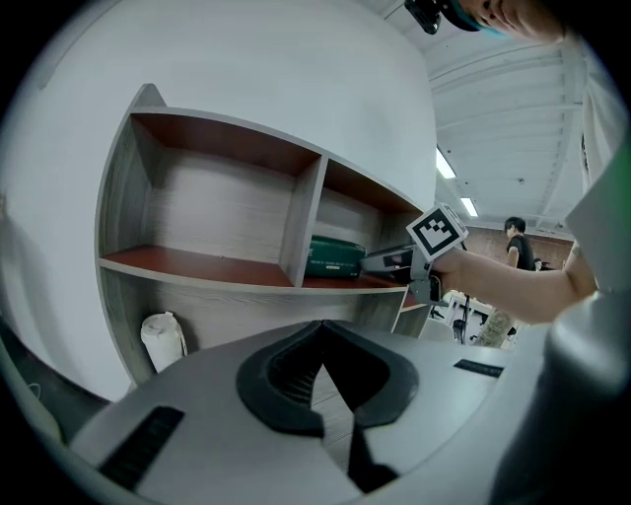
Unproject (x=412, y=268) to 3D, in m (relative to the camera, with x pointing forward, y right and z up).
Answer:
(0.210, 0.152, -0.029)

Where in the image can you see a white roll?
(163, 340)

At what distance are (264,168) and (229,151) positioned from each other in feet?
0.261

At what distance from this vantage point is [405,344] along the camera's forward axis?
0.065 m

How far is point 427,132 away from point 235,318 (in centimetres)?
105.7

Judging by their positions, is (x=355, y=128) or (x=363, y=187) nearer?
(x=363, y=187)

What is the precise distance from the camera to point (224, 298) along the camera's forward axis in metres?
0.289

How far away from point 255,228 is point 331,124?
1.063 feet

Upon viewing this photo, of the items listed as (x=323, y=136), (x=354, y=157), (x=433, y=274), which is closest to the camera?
(x=433, y=274)

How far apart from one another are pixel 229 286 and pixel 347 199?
1.125ft

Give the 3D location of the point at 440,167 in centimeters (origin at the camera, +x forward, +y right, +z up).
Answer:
(148.8, 164.9, 110.9)

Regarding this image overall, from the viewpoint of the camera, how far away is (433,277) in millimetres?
208

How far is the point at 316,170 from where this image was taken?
21.1cm

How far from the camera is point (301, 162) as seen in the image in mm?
236

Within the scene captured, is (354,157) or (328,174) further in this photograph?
(354,157)

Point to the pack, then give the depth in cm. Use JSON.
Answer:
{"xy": [336, 258], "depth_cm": 30.0}

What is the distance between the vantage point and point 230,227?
275mm

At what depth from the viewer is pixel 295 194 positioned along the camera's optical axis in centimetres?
28.8

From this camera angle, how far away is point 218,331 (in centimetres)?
29.2
